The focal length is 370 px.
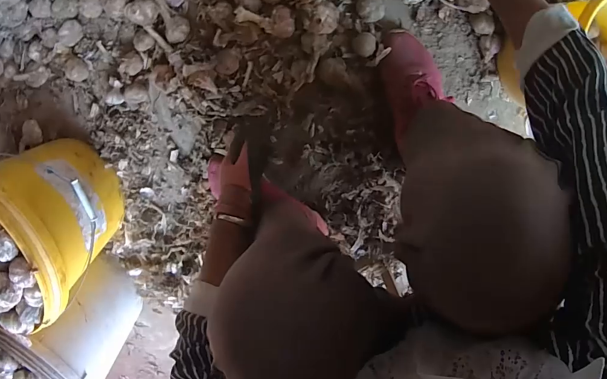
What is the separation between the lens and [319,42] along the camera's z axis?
0.553 m

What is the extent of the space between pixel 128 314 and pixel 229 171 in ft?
1.635

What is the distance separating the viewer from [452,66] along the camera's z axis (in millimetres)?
601

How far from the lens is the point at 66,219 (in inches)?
19.51

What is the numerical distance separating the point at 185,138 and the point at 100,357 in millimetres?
488

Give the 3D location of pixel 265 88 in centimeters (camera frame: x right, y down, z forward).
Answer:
(-6.2, -17.0, 60.9)

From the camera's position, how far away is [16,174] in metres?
0.431

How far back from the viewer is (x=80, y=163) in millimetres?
587

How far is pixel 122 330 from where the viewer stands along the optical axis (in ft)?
2.420

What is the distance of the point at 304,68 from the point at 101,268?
603 millimetres

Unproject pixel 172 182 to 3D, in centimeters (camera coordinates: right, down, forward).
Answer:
(-25.8, -1.1, 70.3)

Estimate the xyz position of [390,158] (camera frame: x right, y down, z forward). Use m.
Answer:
(0.160, -0.052, 0.665)

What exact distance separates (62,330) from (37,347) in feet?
0.222

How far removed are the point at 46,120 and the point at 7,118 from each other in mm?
121

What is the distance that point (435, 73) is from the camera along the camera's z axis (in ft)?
1.865

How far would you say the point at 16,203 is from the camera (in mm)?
395

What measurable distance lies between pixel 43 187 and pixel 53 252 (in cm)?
11.7

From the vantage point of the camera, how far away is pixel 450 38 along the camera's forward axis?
0.579 m
